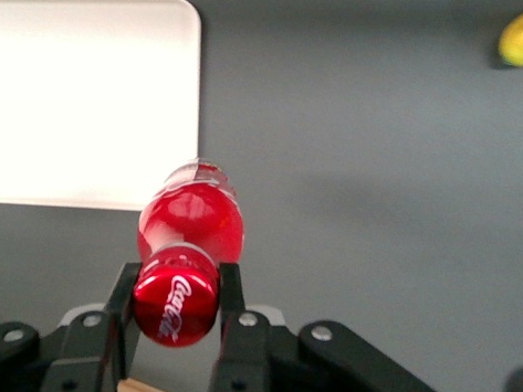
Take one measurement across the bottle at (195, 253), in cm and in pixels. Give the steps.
True size ≈ 4.4 cm
Endpoints: (138, 249), (239, 257)
Size in the image = √((239 − 138)² + (257 − 249)²) = 101 px
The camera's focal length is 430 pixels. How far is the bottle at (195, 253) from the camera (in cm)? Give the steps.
Depth = focal length × true size ÷ size in the image = 430 × 4.4 ÷ 101 = 18.7 cm
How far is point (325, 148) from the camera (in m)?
0.529
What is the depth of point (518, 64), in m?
0.482
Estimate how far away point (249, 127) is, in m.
0.534
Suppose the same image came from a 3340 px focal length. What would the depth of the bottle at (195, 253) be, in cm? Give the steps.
Depth = focal length × true size ÷ size in the image = 3340 × 4.4 ÷ 101 = 145.5 cm
